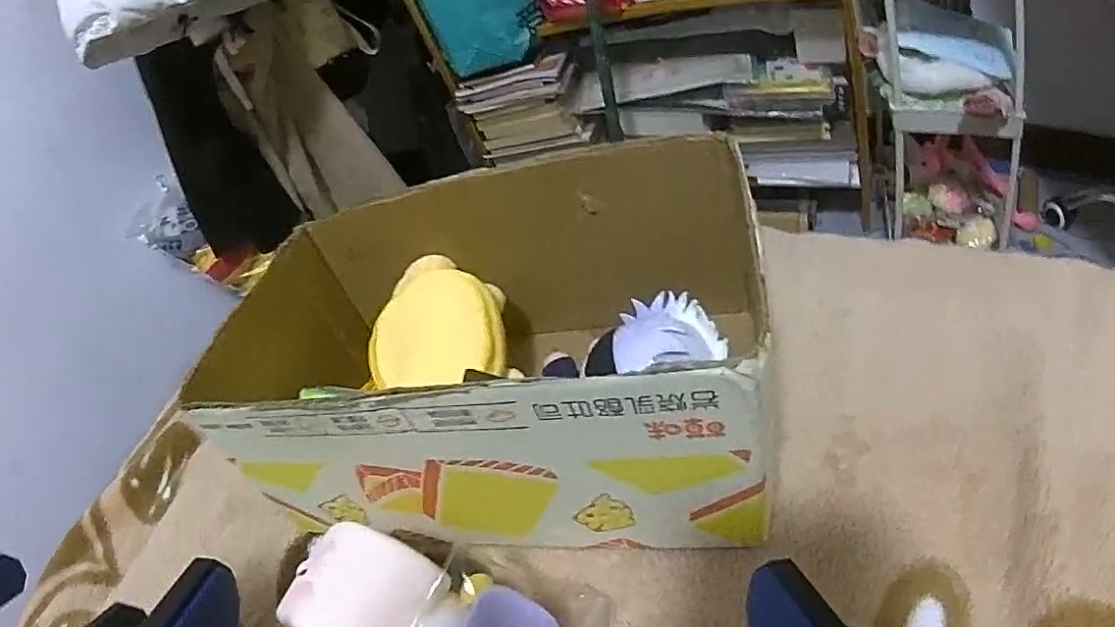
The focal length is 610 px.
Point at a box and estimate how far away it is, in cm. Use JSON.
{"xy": [651, 458], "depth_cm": 19.3}
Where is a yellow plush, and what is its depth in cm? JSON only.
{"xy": [438, 326], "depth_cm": 30.1}
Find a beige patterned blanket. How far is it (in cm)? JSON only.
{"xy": [994, 441], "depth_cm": 20.5}
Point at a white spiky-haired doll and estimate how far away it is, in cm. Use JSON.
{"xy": [672, 330], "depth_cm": 24.3}
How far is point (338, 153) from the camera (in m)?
1.033
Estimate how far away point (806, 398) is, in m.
0.265
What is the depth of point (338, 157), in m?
1.040
